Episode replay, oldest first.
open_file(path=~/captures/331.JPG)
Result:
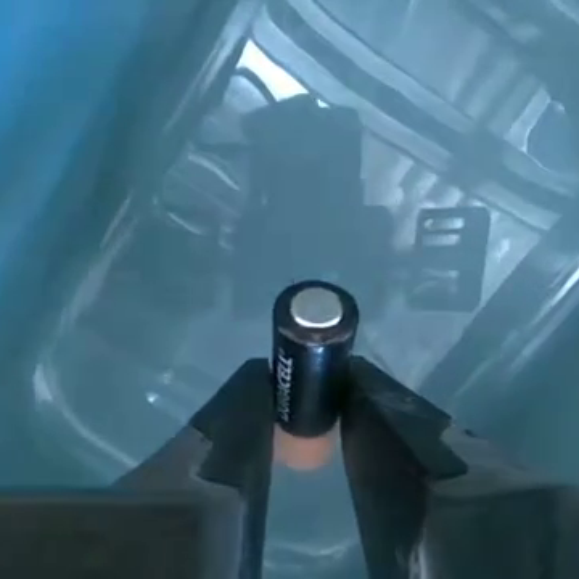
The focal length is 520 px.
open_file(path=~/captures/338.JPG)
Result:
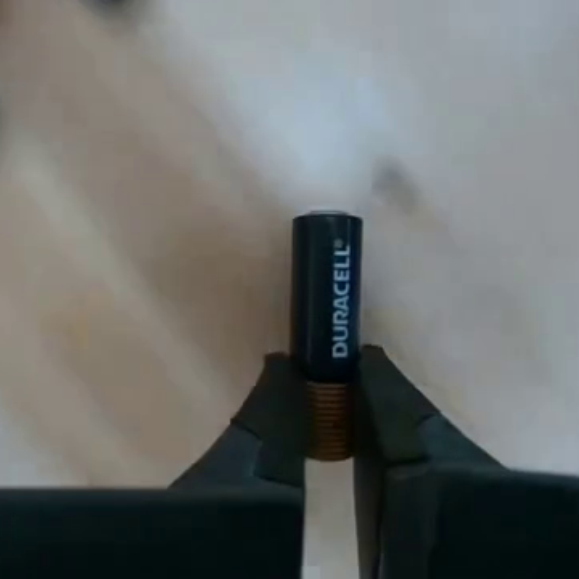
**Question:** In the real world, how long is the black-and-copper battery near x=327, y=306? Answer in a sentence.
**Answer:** Measured along its longest side, the black-and-copper battery near x=327, y=306 is about 4.4 cm.

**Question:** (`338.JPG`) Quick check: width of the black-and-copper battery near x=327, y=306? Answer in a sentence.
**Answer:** The real-world width of the black-and-copper battery near x=327, y=306 is close to 1.3 cm.

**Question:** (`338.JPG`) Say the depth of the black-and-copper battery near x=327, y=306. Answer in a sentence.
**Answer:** The black-and-copper battery near x=327, y=306 is at a depth of 9.6 cm.

